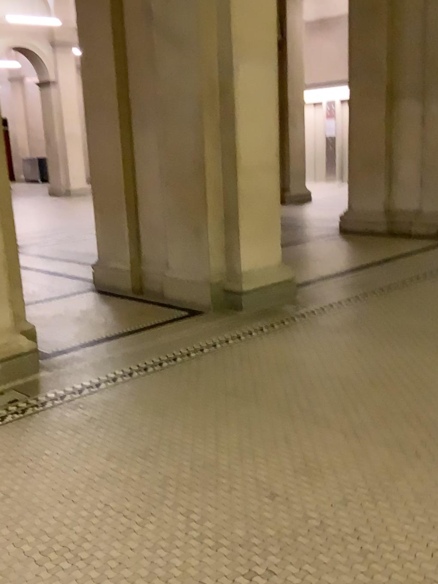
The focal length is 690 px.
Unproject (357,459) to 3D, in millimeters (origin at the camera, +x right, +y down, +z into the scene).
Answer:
(599, 727, 3019)

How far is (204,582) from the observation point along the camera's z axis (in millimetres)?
2222

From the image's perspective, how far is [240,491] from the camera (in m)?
2.79

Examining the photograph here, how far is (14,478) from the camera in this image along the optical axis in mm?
2951

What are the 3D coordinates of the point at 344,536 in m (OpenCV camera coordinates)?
(0.44, 0.86, 2.44)

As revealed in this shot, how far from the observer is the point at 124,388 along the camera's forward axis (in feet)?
13.0

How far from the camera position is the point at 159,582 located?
2229 millimetres

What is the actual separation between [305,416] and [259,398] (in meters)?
0.35

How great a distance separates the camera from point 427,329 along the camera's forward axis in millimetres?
4888

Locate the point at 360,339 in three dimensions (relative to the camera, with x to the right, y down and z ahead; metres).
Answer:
(0.96, 0.32, 4.73)

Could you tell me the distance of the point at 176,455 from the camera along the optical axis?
313cm

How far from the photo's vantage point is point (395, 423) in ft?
11.1

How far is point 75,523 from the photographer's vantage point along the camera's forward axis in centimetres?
258

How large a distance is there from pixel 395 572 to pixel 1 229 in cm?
303
